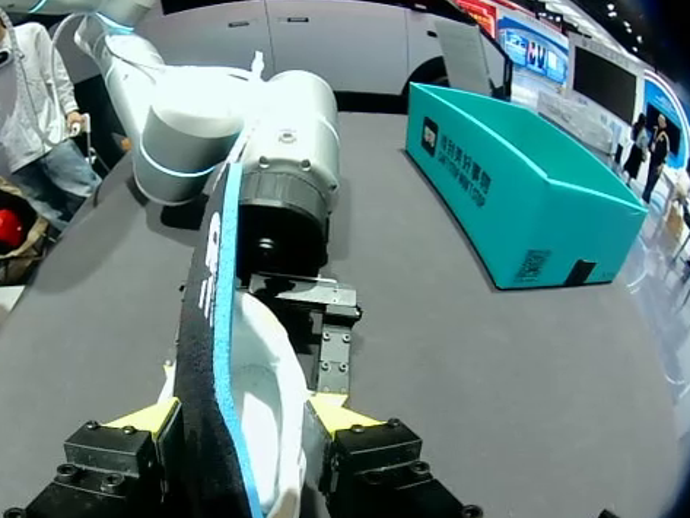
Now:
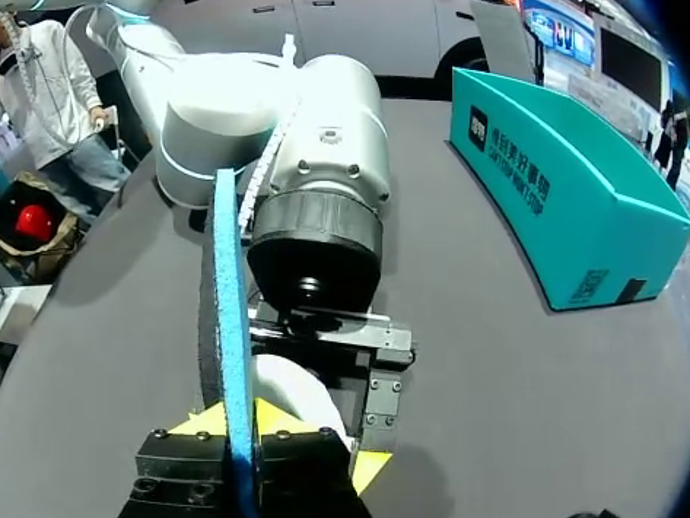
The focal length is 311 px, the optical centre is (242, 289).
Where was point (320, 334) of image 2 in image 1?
[276, 293]
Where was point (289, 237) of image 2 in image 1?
[249, 203]
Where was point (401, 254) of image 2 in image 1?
[353, 242]
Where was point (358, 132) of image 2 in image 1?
[312, 135]
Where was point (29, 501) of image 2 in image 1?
[7, 475]
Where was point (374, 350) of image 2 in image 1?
[323, 307]
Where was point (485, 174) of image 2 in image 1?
[434, 176]
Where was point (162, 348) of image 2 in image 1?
[136, 325]
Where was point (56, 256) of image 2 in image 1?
[25, 261]
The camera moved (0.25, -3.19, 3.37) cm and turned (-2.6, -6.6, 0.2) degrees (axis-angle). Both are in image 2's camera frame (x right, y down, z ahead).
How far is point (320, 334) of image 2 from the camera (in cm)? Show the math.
In image 1: (276, 293)
Lens distortion: small
Without the rotation = (276, 293) rotated by (2.6, 6.6, -0.2) degrees = (313, 279)
Parallax in y = 279 - 334 = -55 px
Pixels from centre = 279 - 289 = -10 px
Depth = (focal length * move down - pixels from centre * move ahead) / parallax = (311 * (-3.19) - (-10) * 3.37) / (-55) = (-992.09 - (-33.7)) / (-55) = -958.39 / (-55) = 17.4 cm
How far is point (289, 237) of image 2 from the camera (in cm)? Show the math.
In image 1: (249, 203)
Lens distortion: small
Without the rotation = (249, 203) rotated by (2.6, 6.6, -0.2) degrees = (285, 187)
Parallax in y = 187 - 237 = -50 px
Pixels from centre = 187 - 289 = -102 px
Depth = (focal length * move down - pixels from centre * move ahead) / parallax = (311 * (-3.19) - (-102) * 3.37) / (-50) = (-992.09 - (-343.74)) / (-50) = -648.35 / (-50) = 13.0 cm
